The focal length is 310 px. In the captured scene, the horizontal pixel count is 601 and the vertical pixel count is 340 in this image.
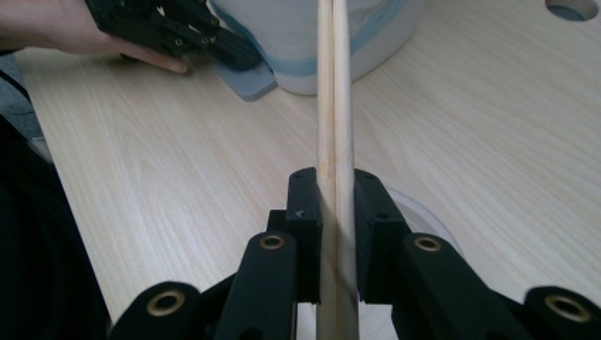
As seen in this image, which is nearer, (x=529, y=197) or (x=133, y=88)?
(x=529, y=197)

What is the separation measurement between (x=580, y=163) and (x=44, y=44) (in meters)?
0.464

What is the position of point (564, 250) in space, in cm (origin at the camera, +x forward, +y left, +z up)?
(21.7, -18.8, -5.7)

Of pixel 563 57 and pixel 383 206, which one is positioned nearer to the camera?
pixel 383 206

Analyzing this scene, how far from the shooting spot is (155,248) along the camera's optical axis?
9.51 inches

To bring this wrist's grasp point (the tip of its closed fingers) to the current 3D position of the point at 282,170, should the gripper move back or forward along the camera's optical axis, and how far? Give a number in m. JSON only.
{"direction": "forward", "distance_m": 0.151}

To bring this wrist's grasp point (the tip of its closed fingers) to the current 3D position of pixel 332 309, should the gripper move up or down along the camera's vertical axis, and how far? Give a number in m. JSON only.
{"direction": "down", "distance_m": 0.029}

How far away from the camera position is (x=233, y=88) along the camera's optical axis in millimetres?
301

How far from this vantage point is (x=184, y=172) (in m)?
0.269

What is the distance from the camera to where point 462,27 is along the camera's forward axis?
12.55 inches

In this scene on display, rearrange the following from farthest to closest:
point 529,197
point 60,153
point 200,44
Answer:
point 60,153, point 200,44, point 529,197

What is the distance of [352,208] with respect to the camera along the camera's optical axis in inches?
3.41

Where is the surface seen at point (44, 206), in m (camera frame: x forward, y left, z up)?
(0.321, 0.268, -0.038)

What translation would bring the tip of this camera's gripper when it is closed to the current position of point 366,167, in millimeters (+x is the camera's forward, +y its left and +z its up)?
(145, -46, 8)

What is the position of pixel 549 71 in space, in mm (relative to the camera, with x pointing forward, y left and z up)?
(286, -233, 92)

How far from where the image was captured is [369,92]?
0.291 meters

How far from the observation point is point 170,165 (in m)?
0.274

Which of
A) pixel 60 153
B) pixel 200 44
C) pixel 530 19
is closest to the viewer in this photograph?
pixel 200 44

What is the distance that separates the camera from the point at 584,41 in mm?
298

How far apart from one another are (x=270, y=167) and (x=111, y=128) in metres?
0.165

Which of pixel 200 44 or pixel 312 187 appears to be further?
pixel 200 44

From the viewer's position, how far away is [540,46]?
0.984ft

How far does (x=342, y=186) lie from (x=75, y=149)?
0.301 metres

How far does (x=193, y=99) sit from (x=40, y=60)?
0.199m

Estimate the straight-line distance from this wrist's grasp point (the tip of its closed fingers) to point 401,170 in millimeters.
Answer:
160

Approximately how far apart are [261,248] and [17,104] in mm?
1632

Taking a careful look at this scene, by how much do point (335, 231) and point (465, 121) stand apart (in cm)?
23.7
